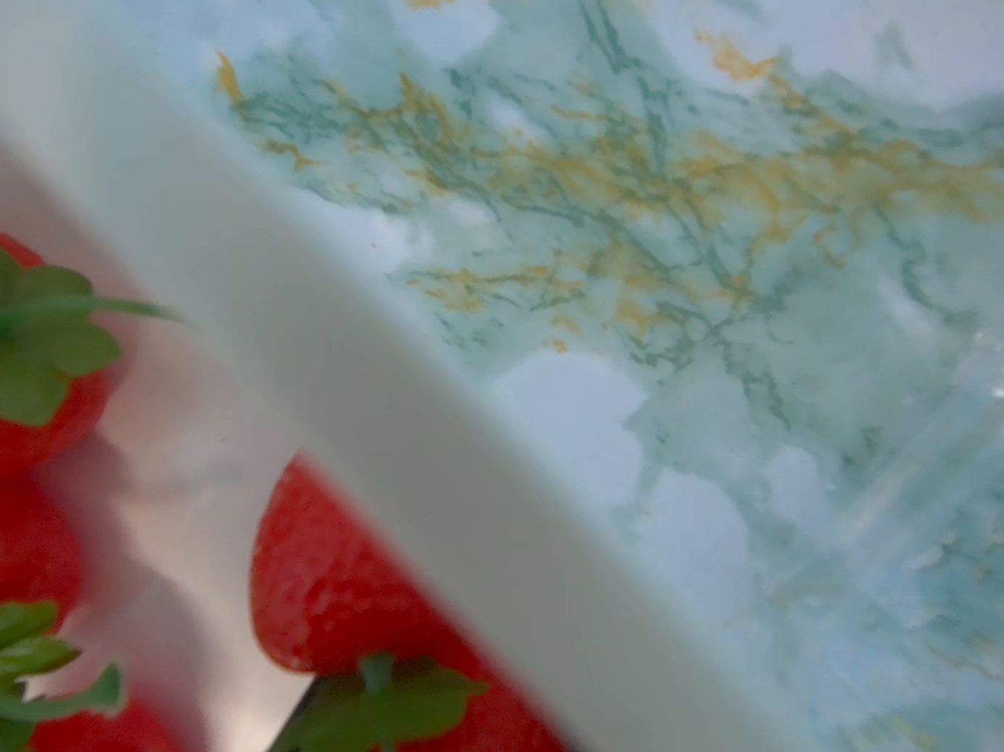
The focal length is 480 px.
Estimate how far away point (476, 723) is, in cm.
6.6
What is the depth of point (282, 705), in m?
0.098
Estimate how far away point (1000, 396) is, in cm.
10.2
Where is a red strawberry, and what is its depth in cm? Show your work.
Location: (337, 603)
Edge pixels: (258, 637), (379, 542)
Size in pixels = √((379 − 258)² + (637 − 542)²) = 154 px
Physical size ≈ 2.3 cm
Distance = focal length × physical size ÷ size in pixels = 480 × 2.3 ÷ 154 = 7.2 cm
